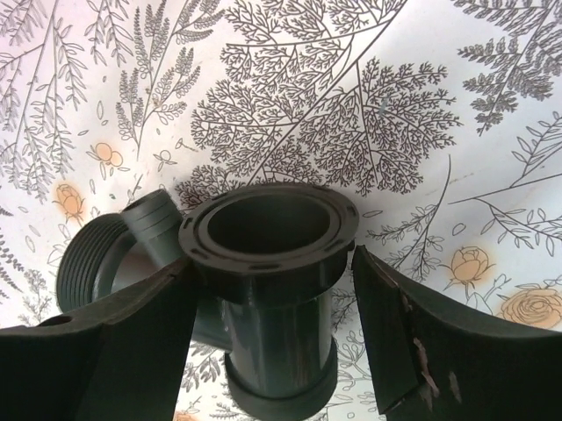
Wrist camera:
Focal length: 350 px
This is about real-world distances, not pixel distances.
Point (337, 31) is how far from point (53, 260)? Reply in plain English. Going straight from point (53, 260) to point (337, 31) covers 224mm.
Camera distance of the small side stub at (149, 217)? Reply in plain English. The range from the camera to the small side stub at (149, 217) is 142mm.
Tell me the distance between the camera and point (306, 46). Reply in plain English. The distance between the lens and point (306, 46) is 139mm.
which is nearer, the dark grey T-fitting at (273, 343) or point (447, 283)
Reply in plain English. Between the dark grey T-fitting at (273, 343) and point (447, 283), the lens is nearest to the dark grey T-fitting at (273, 343).
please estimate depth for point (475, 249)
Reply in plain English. The camera depth at point (475, 249) is 159mm.
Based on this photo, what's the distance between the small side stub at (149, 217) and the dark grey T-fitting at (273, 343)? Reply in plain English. A straight line from the small side stub at (149, 217) to the dark grey T-fitting at (273, 343) would be 71mm long.
